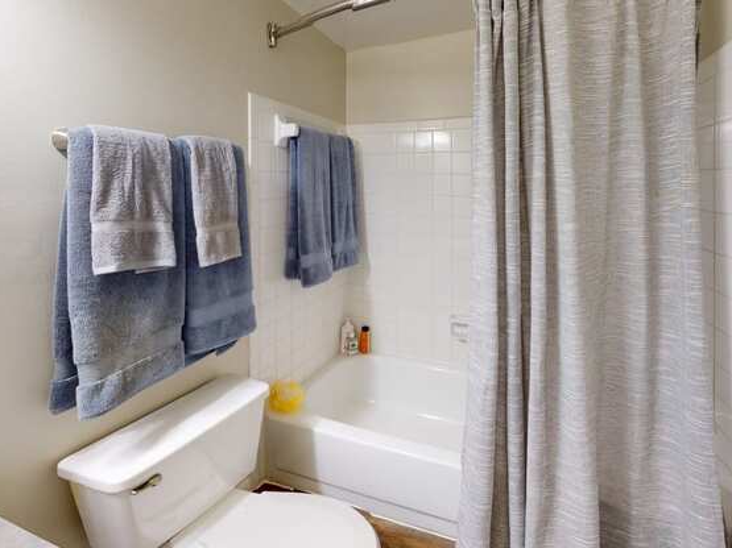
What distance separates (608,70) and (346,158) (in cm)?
141

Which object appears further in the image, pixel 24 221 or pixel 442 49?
pixel 442 49

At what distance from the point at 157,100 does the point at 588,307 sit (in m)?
1.39

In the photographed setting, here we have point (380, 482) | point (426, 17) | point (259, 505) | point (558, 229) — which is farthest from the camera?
point (426, 17)

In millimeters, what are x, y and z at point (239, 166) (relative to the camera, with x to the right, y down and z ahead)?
(-430, -367, 1433)

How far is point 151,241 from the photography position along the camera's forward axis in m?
1.12

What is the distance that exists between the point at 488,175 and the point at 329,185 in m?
1.15

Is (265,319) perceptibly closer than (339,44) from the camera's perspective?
Yes

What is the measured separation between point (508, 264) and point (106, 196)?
1.01m

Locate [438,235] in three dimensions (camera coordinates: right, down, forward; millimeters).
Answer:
(404, -215, 2272)

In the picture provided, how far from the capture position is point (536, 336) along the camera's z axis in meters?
1.01

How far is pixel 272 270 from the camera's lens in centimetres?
186

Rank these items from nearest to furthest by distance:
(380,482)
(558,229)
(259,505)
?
(558,229) → (259,505) → (380,482)

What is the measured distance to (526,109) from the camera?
104cm

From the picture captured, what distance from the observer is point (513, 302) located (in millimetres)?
1046

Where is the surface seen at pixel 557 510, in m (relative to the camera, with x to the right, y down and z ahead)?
(0.48, 0.59, 1.02)

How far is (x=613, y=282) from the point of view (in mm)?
1067

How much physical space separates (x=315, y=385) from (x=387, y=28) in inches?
73.2

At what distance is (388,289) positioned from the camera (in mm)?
2446

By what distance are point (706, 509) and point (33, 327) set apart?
1.65 m

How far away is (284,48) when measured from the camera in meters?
1.87

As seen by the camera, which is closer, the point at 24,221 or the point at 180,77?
the point at 24,221

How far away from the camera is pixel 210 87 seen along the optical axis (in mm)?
1496
